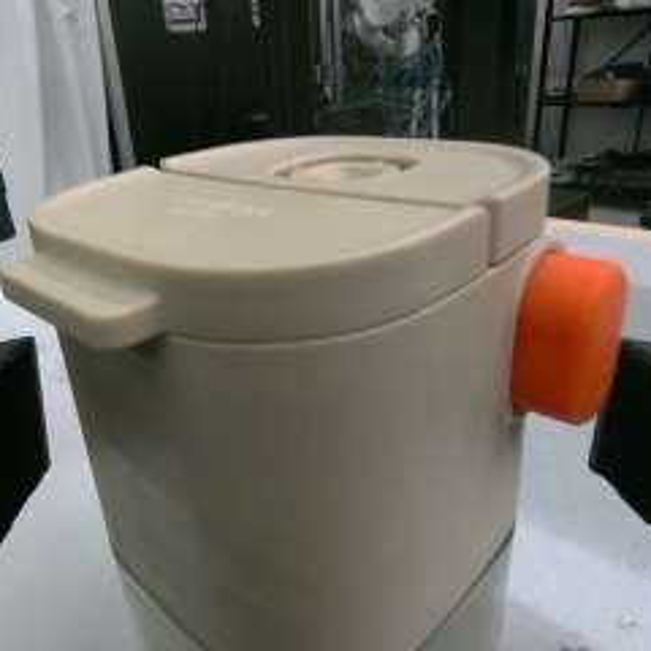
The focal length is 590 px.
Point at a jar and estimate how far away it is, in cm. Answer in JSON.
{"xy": [299, 408], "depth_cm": 5.6}
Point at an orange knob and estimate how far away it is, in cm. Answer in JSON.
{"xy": [568, 334], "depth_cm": 6.4}
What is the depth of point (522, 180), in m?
0.063
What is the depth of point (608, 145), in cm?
288.0
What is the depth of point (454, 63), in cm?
223.3
